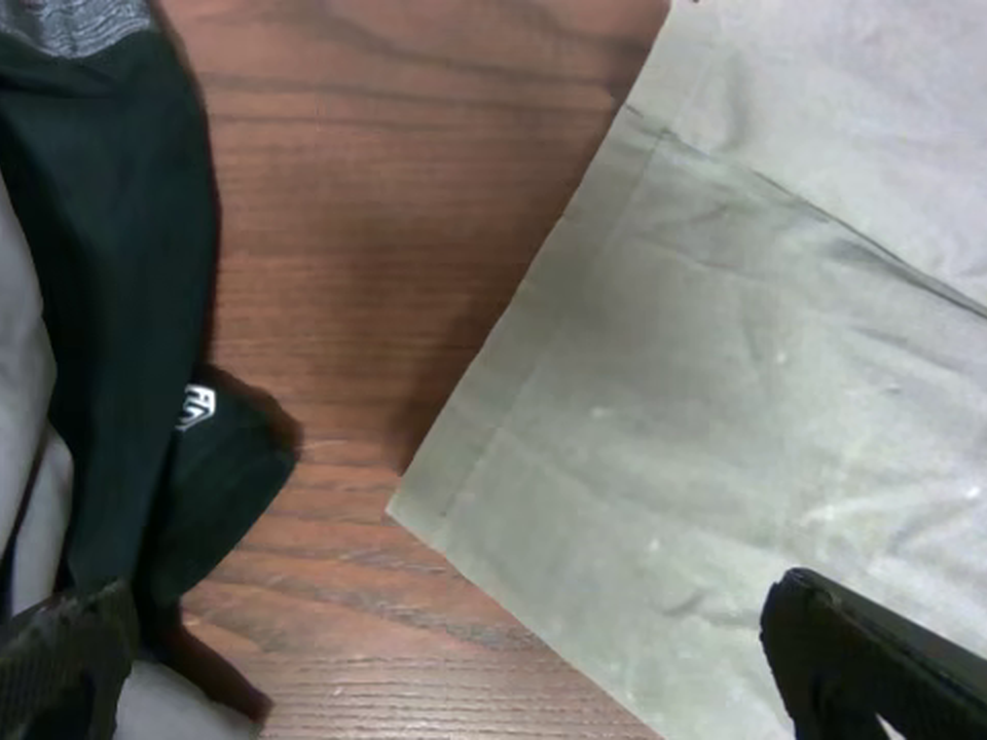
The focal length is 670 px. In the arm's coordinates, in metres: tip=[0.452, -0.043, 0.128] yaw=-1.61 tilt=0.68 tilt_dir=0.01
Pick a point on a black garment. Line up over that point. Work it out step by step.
Black garment: pixel (97, 126)
Where the gripper would land: (462, 558)
Error right in the image ≈ -0.132 m
Error up in the image ≈ 0.148 m
Image right, in the arm's axes = (cos(yaw), sin(yaw)) = (cos(-1.61), sin(-1.61)) = (-0.039, -0.999)
Image up, in the arm's axes = (-sin(yaw), cos(yaw)) = (0.999, -0.039)
Move = error right * image right + error up * image up = -0.132 * (-0.039, -0.999) + 0.148 * (0.999, -0.039) = (0.153, 0.126) m
Goal = tip + move = (0.452, -0.043) + (0.153, 0.126) = (0.605, 0.083) m
Length of the move = sqrt(0.153^2 + 0.126^2) = 0.198 m
Already lined up (within 0.02 m)? 0.198 >= 0.02, so no
